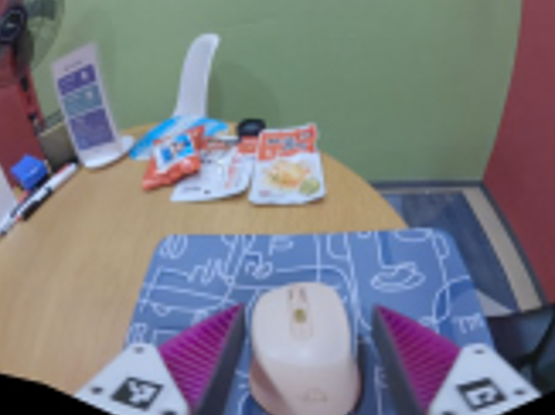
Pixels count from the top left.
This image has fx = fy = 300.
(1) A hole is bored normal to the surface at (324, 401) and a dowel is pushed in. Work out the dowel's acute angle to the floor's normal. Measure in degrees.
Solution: ~39 deg
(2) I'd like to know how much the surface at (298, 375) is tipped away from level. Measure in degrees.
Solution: ~18 deg
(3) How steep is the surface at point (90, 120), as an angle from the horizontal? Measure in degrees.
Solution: ~86 deg
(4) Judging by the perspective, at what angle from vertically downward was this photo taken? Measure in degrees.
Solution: ~48 deg
